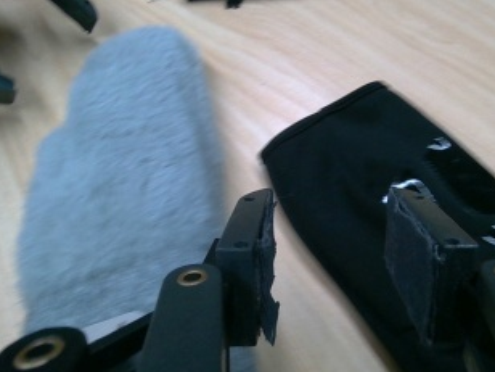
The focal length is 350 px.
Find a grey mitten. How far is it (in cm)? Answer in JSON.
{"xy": [122, 219], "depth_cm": 14.2}
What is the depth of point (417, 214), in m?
0.083
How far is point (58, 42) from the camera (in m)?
0.263
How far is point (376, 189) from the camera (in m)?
0.162
